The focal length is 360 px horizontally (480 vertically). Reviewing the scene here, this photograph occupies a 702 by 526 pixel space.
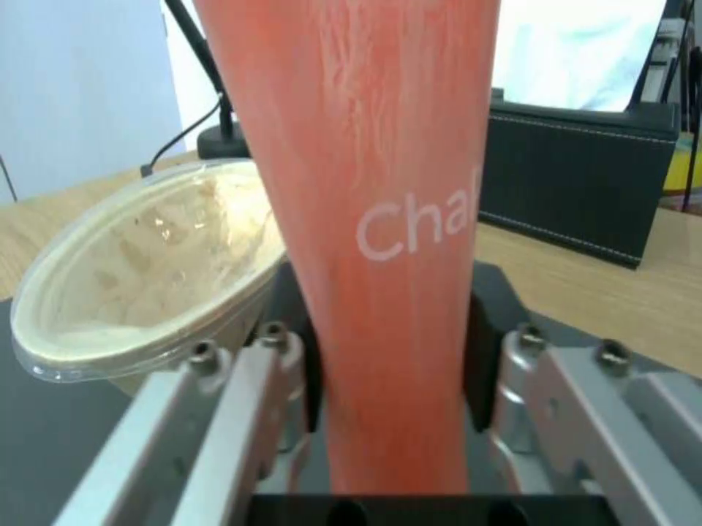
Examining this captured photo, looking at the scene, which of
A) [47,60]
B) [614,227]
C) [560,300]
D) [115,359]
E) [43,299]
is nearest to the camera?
[115,359]

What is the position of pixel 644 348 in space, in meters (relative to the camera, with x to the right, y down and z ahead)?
(0.185, 0.040, 0.223)

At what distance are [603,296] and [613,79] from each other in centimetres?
18.1

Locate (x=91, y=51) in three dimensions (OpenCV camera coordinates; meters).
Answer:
(-0.622, -0.383, 0.845)

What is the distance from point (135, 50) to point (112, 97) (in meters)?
0.11

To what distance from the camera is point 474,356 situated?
9.7cm

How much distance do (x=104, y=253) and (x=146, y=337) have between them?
0.11 m

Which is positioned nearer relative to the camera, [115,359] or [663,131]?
[115,359]

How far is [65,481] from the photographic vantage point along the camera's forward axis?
17.6 centimetres

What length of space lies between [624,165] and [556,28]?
13.8cm

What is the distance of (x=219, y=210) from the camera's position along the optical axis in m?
0.30

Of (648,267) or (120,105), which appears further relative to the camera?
(120,105)

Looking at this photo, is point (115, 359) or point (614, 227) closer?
point (115, 359)

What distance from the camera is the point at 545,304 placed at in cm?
26.3

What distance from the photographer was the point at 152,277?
0.24 metres

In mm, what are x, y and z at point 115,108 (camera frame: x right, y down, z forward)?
(-609, -302, 910)

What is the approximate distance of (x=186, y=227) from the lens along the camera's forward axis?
0.28 meters

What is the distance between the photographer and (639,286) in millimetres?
276

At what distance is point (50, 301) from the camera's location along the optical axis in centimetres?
17.0

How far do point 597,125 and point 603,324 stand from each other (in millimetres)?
144

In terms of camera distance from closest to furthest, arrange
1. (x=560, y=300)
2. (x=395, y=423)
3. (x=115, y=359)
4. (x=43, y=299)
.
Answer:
(x=395, y=423), (x=115, y=359), (x=43, y=299), (x=560, y=300)

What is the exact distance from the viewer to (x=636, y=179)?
0.985 feet

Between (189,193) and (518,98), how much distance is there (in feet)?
1.14
